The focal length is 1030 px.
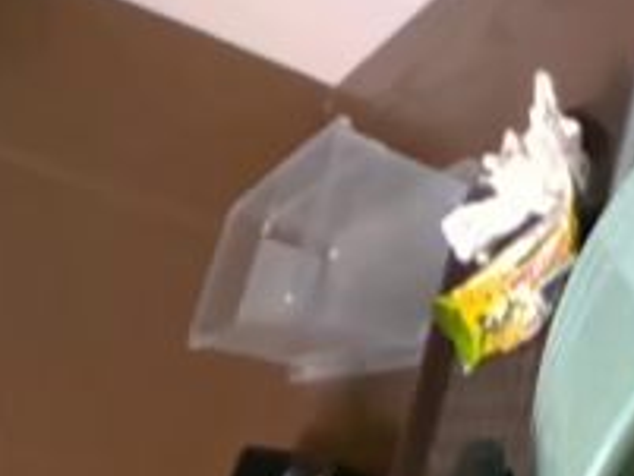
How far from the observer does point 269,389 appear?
1.058m

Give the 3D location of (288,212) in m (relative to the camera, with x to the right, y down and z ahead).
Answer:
(-0.019, -0.022, 0.880)

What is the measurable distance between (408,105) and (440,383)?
1.255 feet

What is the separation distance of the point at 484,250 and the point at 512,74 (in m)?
0.161

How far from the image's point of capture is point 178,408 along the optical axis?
47.22 inches

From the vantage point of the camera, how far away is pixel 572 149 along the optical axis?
0.525 m

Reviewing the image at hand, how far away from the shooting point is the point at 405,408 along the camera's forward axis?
0.678 metres

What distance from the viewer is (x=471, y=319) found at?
22.48 inches

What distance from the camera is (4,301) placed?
1.159 metres

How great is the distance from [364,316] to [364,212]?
2.60 inches

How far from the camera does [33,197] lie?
46.54 inches

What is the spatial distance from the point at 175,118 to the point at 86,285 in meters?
0.214

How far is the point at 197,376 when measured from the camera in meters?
1.210

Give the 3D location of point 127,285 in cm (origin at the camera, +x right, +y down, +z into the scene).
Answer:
(-20.1, 5.0, 120.1)

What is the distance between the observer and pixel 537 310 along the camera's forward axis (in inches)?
20.38

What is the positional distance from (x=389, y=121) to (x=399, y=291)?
33.6 cm

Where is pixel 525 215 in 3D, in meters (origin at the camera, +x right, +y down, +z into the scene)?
(0.118, -0.012, 0.566)
